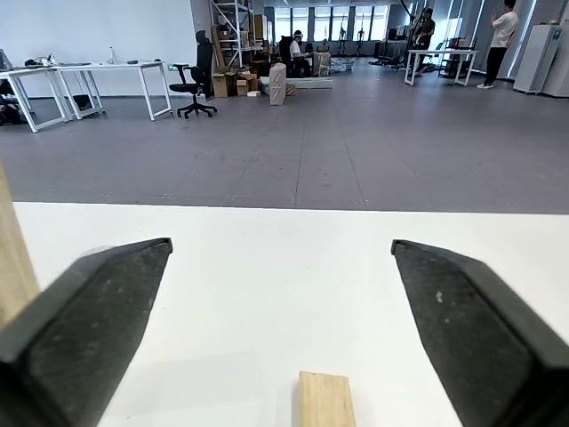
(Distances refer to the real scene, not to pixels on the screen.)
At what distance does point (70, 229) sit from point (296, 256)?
330 mm

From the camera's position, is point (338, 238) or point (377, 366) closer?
point (377, 366)

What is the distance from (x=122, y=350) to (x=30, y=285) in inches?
6.80

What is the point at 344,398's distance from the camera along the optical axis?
7.14 inches

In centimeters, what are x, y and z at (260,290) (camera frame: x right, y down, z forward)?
(-2.5, 6.6, 28.5)

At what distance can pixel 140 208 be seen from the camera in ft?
1.425

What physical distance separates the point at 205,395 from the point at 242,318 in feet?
0.231

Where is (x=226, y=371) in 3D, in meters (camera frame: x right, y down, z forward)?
(-0.046, 0.114, 0.215)

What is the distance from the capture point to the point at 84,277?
0.060 metres

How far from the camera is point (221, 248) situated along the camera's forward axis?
345 millimetres

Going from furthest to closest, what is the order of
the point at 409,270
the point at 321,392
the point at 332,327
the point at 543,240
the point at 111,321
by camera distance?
the point at 543,240
the point at 332,327
the point at 321,392
the point at 409,270
the point at 111,321

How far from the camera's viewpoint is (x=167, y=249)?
0.096 m

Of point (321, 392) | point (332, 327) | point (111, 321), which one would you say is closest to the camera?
point (111, 321)

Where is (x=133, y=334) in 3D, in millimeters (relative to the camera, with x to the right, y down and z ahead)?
(-43, 31, 78)

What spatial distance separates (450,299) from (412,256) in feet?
0.069

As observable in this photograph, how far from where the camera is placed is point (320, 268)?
0.310m

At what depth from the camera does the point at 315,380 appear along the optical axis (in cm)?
19.2

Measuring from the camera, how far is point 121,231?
38.2cm

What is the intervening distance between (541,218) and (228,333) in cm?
45.2

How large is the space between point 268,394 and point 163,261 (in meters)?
0.158

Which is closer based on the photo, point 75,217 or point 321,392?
point 321,392

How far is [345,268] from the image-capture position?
0.309 metres

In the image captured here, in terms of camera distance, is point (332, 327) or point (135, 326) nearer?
point (135, 326)
